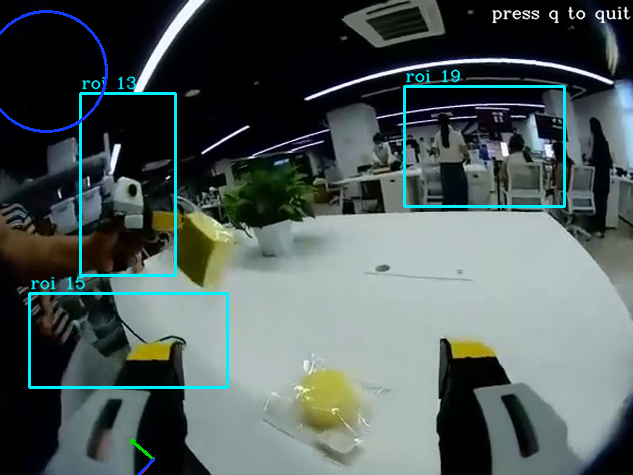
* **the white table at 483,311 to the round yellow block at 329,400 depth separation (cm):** 11
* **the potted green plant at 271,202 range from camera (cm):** 81
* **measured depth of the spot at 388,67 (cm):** 294
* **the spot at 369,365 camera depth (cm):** 31
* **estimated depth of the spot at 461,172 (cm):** 220
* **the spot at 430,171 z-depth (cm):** 281
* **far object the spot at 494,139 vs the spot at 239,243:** spot at 494,139
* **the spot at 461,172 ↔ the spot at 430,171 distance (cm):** 64
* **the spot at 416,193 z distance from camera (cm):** 308
